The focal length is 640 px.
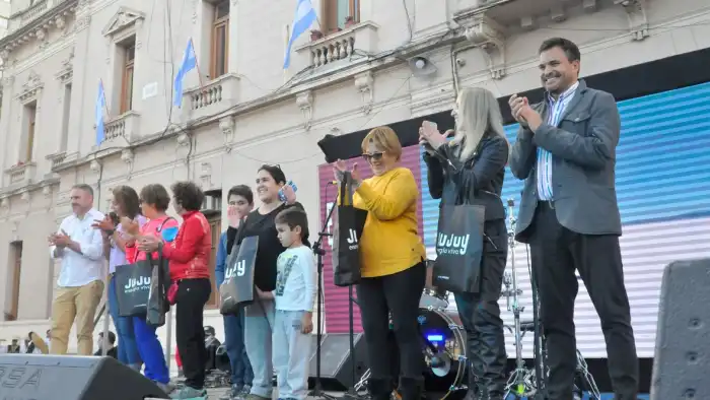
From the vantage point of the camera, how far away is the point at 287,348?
4.08 m

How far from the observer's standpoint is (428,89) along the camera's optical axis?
8.48 meters

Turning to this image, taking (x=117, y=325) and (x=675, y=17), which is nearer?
(x=117, y=325)

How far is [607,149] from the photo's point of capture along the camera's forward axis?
8.66 ft

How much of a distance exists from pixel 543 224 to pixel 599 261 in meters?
0.30

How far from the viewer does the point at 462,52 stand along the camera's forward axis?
825cm

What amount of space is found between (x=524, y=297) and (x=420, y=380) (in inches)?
141

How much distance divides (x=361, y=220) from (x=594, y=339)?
3.74 m

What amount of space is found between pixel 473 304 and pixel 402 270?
1.34 ft

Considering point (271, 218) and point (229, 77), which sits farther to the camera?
point (229, 77)

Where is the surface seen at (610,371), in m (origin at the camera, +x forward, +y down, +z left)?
(2.47, 0.66, -0.99)

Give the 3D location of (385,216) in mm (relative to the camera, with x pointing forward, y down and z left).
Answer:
(3541, 93, -171)

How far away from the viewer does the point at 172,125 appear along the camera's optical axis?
12.3 metres

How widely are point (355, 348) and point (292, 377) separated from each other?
147cm

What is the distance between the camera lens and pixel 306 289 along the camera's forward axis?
13.3 feet

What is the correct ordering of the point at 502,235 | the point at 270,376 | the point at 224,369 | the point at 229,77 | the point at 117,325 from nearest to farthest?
the point at 502,235 < the point at 270,376 < the point at 117,325 < the point at 224,369 < the point at 229,77

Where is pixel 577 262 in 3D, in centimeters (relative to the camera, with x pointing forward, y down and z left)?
(266, 26, -92)

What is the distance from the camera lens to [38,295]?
1570 centimetres

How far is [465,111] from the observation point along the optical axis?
3.51m

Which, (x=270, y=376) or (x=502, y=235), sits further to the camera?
(x=270, y=376)

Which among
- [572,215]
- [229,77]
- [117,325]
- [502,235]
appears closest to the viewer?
[572,215]

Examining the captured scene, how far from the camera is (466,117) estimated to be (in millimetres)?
3508

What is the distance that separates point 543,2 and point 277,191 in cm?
444
